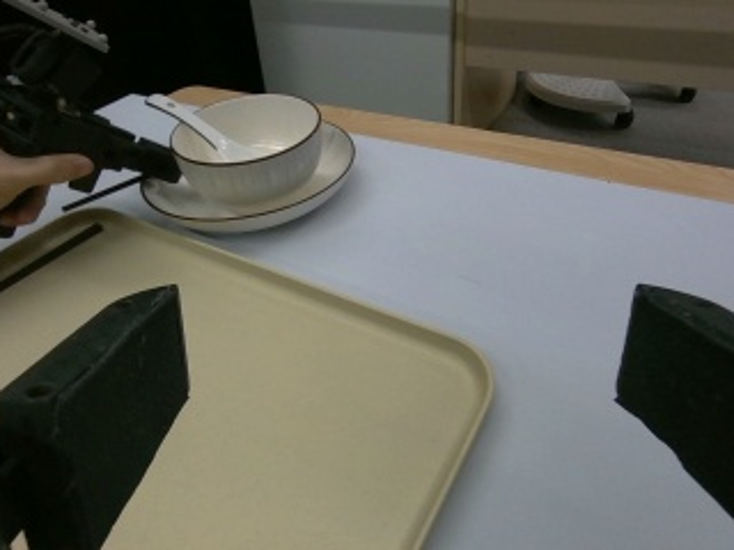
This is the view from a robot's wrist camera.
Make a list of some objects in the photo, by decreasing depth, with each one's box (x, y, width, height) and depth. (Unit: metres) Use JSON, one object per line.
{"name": "office chair", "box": [525, 73, 170, 55], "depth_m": 1.677}
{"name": "white plate", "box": [140, 121, 216, 113], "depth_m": 0.414}
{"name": "white bowl", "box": [170, 94, 151, 110], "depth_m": 0.410}
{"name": "white spoon", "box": [147, 94, 119, 66], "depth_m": 0.395}

